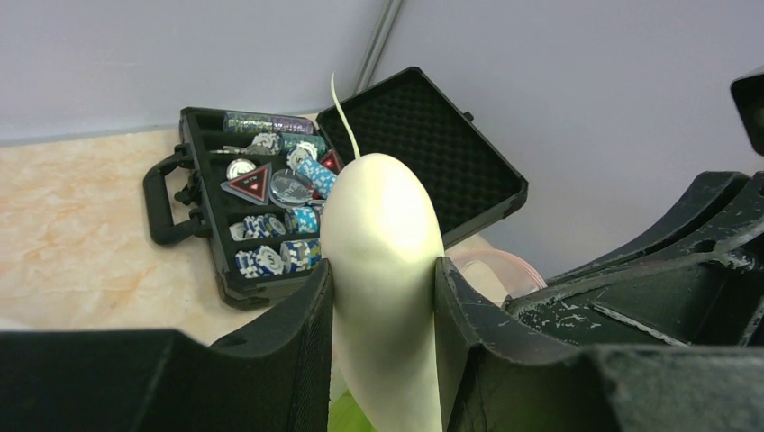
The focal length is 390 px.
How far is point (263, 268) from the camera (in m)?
0.425
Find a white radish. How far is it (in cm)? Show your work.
Pixel: (380, 229)
Edge pixels: (322, 252), (443, 252)
Apparent size = 443 - 322 = 121 px
Physical size ~ 4.4 cm
Distance from the camera = focal length * physical size / apparent size = 390 * 4.4 / 121 = 14.2 cm
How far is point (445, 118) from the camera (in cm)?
62.6
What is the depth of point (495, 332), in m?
0.079
